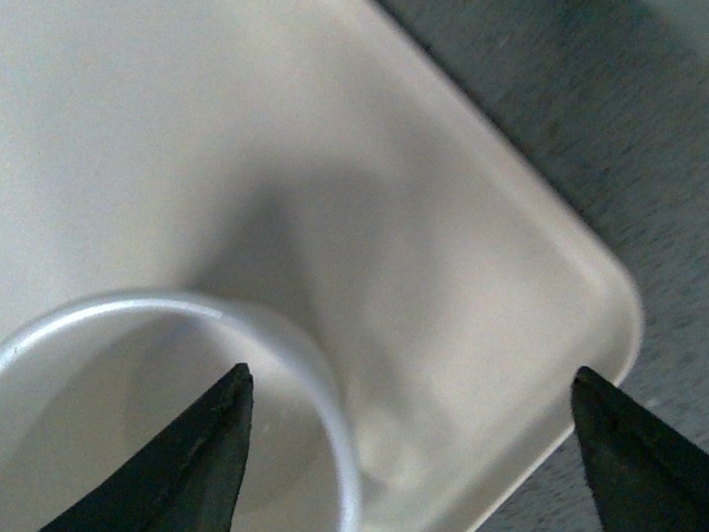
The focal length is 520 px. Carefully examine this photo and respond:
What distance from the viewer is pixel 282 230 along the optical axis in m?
0.20

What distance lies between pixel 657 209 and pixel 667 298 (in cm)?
3.7

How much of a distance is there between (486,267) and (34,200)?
17.4 centimetres

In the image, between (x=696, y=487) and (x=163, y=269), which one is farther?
(x=163, y=269)

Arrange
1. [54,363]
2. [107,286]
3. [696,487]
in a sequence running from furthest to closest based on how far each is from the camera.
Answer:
[107,286]
[54,363]
[696,487]

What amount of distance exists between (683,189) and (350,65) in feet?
0.48

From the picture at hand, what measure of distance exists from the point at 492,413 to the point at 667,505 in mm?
125

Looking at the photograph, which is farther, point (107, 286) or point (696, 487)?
point (107, 286)

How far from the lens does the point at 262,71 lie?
0.674ft

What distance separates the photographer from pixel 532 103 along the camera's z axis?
209 mm

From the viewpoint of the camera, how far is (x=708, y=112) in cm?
21.4

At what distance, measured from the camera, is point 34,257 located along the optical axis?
19.4cm

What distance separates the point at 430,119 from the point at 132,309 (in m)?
0.14

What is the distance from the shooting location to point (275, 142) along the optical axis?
0.665 ft

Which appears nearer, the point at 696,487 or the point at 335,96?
the point at 696,487

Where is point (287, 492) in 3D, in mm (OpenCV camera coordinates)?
(-25, 83, 189)

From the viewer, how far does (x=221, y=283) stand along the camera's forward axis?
0.643ft

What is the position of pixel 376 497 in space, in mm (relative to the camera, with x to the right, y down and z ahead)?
(8, 86, 190)

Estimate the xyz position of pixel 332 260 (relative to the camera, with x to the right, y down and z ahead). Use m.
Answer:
(-0.008, -0.002, 0.199)

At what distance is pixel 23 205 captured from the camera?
0.642ft

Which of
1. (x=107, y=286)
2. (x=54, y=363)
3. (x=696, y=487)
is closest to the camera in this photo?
(x=696, y=487)

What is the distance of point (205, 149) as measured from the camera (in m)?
0.20

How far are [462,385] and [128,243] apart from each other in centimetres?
13.8
